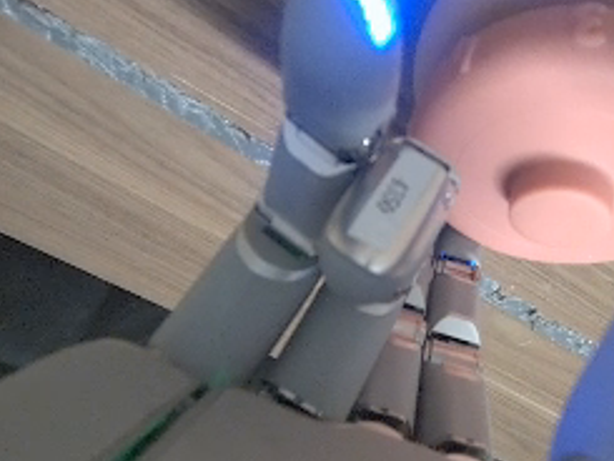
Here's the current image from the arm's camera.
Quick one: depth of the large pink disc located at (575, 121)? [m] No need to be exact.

The camera is 0.11 m from the large pink disc located at (575, 121).

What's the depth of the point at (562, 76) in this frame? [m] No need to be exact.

About 0.11 m from the camera.

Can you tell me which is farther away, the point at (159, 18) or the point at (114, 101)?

The more distant is the point at (114, 101).

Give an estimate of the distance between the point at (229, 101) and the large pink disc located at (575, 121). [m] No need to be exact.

About 0.14 m.

